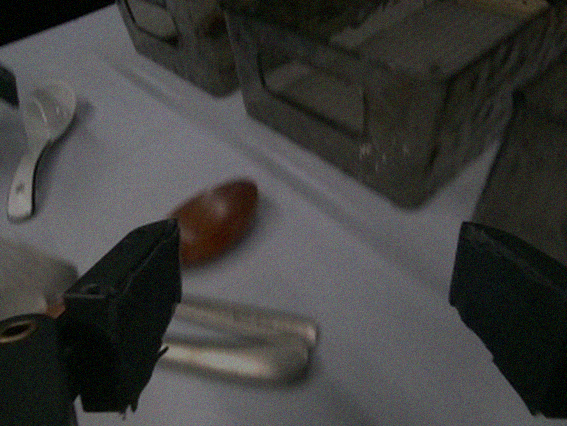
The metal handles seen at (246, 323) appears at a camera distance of 17 centimetres.
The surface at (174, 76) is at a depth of 34 centimetres.
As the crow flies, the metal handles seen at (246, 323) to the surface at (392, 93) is 12 centimetres.
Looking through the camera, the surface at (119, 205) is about 24 centimetres away.
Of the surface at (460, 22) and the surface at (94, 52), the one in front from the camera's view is the surface at (460, 22).
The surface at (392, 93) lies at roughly 17 centimetres from the camera.
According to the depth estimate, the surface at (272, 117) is 26 centimetres from the camera.
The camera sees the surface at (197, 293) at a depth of 19 centimetres.
